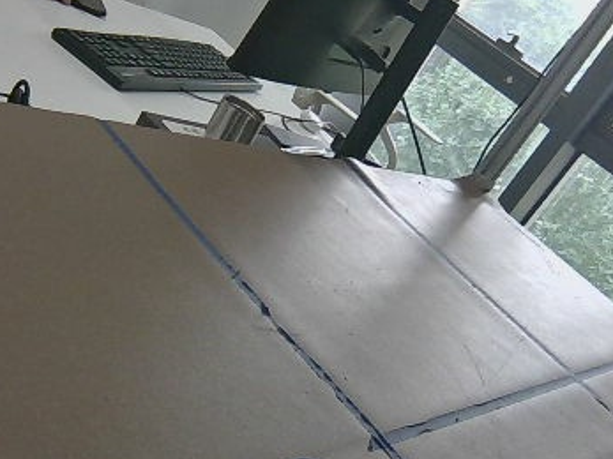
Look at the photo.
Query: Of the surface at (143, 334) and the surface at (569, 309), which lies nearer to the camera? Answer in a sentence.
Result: Of the surface at (143, 334) and the surface at (569, 309), the camera is closer to the surface at (143, 334).
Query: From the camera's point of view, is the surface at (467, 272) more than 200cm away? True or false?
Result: false
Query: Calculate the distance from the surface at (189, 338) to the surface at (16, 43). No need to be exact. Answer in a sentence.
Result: The vector from the surface at (189, 338) to the surface at (16, 43) has a length of 71cm.
